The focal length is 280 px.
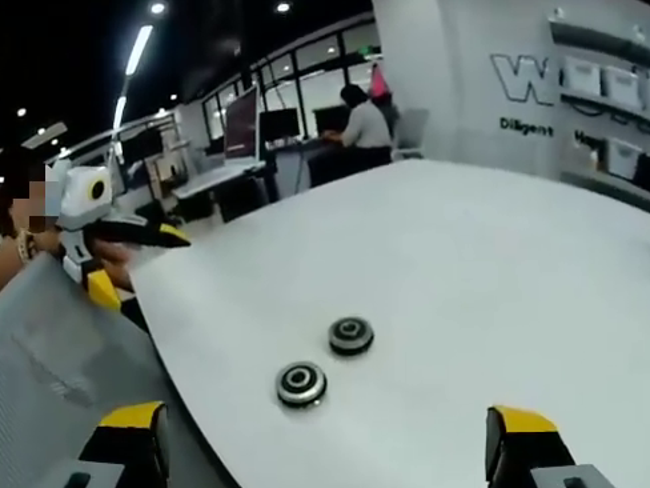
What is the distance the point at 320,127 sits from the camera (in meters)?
3.652

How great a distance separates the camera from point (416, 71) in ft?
6.715

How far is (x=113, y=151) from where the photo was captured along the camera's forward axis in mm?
4085

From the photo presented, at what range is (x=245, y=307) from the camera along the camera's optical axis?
0.351 m

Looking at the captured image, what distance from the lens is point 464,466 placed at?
0.432 ft

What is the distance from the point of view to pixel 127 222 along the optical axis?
285 mm

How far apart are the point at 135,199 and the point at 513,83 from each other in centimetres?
447.8

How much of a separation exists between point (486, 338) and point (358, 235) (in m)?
0.305

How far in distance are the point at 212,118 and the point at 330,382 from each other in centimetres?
594.3

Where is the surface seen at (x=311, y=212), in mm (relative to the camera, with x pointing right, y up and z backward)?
(-33, 74, -660)

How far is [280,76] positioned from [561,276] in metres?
4.743

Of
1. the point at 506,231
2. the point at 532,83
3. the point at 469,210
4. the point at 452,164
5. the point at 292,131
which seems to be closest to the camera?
the point at 506,231

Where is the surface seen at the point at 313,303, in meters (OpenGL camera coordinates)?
(-0.014, -0.072, -0.339)

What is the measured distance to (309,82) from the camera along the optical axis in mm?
3725

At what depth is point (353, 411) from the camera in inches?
7.71

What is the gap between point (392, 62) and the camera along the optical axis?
2.148 m

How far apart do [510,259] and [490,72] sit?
236.4cm

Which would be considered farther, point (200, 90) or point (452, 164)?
point (452, 164)

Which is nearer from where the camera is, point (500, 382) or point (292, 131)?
point (500, 382)

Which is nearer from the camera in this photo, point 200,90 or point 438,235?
point 438,235

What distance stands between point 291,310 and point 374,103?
8.181 ft

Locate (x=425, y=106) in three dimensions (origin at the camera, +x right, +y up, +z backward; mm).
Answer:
(861, 1220, -2139)

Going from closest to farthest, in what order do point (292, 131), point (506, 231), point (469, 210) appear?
point (506, 231)
point (469, 210)
point (292, 131)
